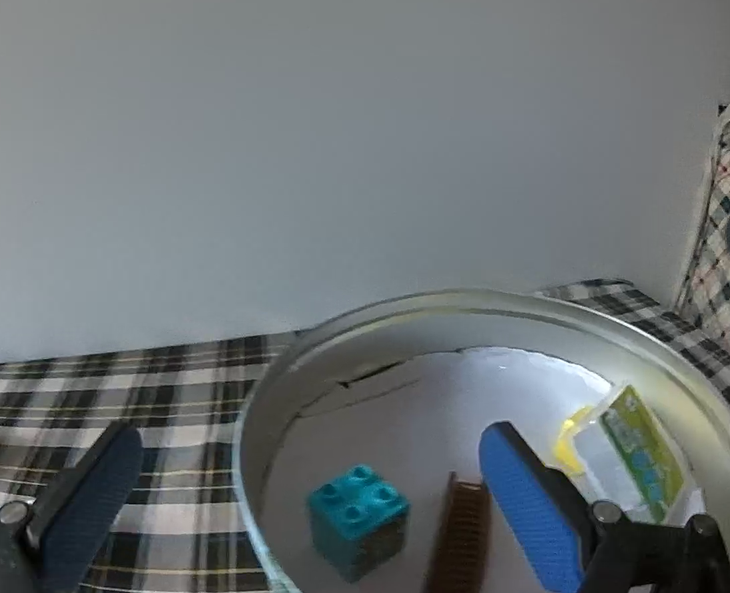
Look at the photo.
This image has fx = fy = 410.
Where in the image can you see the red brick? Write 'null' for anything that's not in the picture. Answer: null
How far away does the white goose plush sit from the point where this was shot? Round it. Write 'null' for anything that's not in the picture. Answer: null
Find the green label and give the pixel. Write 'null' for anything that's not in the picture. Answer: x=635, y=454
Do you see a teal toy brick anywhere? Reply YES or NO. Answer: YES
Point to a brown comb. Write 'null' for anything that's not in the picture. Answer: x=455, y=567
